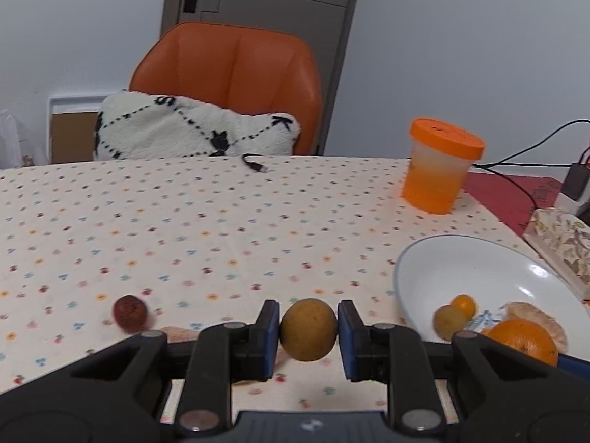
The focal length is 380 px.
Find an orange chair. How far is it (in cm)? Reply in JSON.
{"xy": [233, 78], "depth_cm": 89.2}
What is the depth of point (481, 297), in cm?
32.9
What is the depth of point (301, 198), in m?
0.449
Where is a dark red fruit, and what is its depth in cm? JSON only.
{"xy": [130, 312], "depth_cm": 22.7}
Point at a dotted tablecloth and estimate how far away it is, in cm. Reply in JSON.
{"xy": [161, 226], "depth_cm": 34.6}
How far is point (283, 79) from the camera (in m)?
0.870
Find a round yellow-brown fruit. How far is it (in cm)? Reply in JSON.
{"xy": [309, 337], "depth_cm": 12.9}
